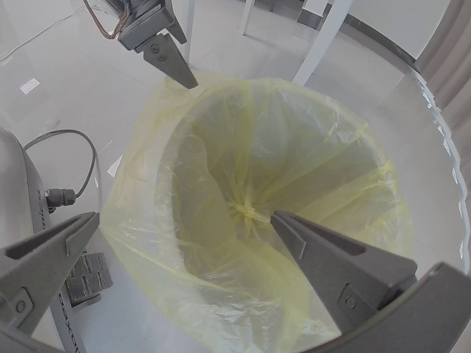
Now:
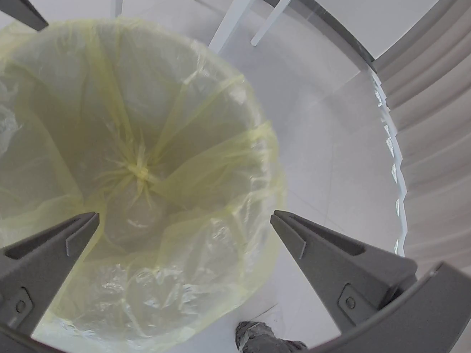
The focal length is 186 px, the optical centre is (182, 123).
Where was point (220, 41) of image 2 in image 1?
[302, 80]
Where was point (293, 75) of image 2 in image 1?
[351, 96]
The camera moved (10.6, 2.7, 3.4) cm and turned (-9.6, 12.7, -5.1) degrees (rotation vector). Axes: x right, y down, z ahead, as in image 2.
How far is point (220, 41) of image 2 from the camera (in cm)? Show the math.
Match in image 1: (302, 80)
Lens distortion: too large to triangulate
Depth by eye: about 33.4 cm
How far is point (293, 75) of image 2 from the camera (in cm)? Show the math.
Match in image 1: (351, 96)
Lens distortion: too large to triangulate
Depth by eye: about 65.5 cm
